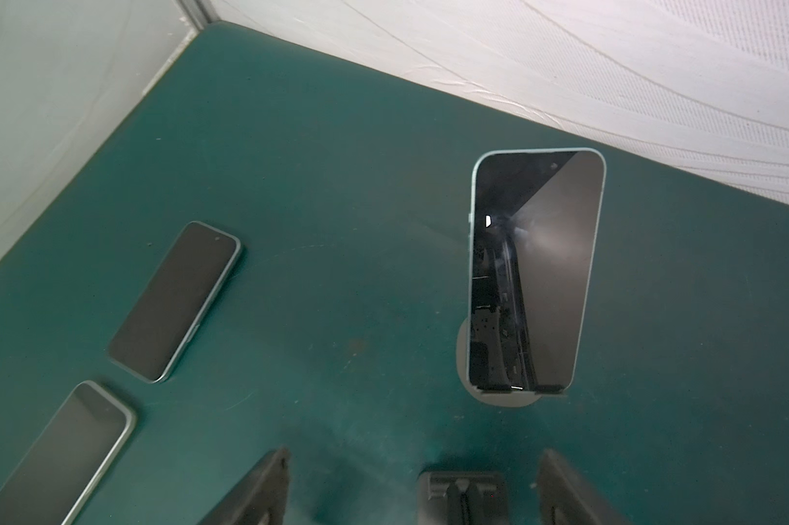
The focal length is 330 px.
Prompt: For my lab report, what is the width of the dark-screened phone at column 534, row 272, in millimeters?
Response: Approximately 71 millimeters.

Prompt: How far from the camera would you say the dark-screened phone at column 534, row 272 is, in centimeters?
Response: Estimated at 19.6 centimeters.

